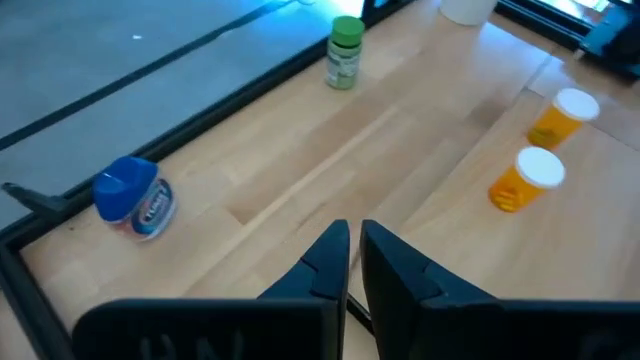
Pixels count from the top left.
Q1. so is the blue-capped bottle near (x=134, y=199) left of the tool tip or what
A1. Yes

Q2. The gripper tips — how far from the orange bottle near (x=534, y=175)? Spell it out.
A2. Eleven inches

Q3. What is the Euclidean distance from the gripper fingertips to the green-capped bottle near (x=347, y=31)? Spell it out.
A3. Fifteen inches

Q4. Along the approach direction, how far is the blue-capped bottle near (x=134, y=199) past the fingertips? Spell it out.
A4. Seven inches

